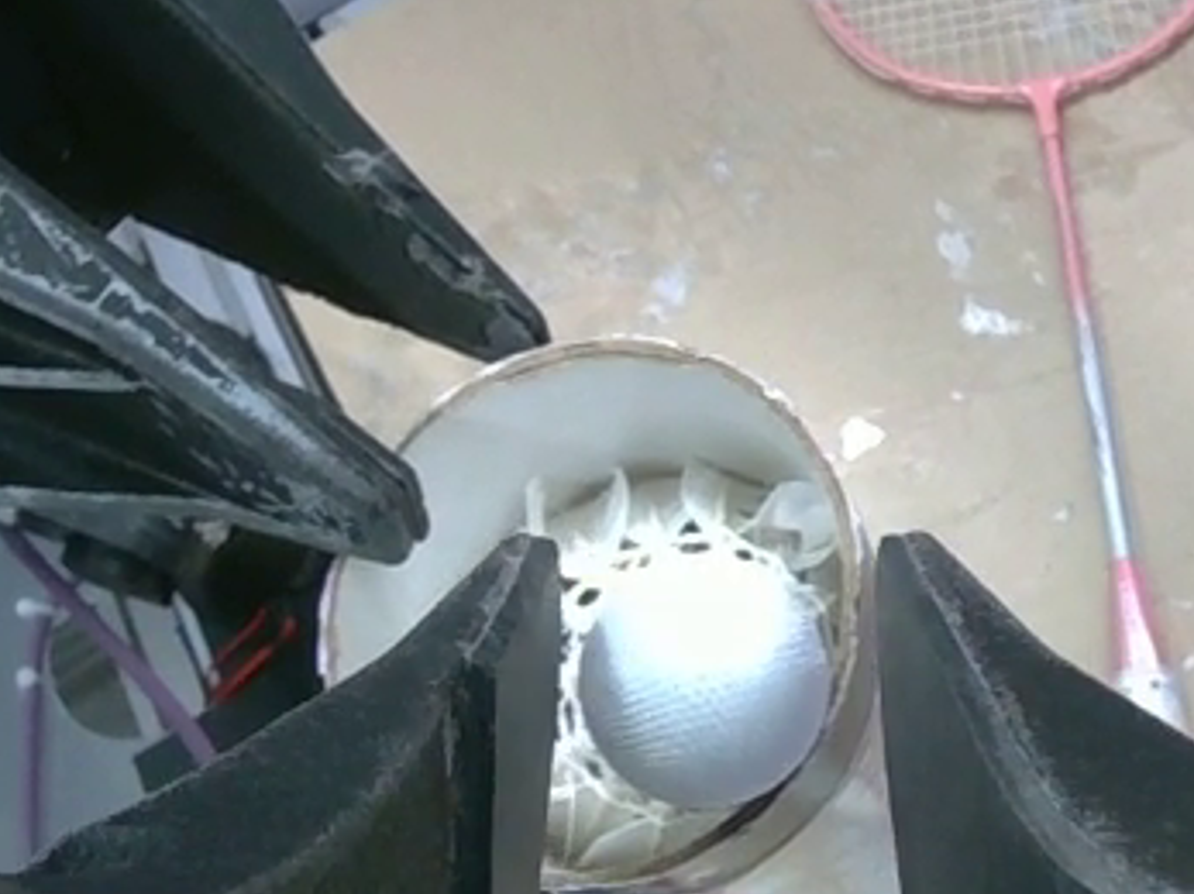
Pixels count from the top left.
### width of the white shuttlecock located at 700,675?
1.0 inches

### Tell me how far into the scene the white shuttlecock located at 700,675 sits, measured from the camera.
6.1 inches

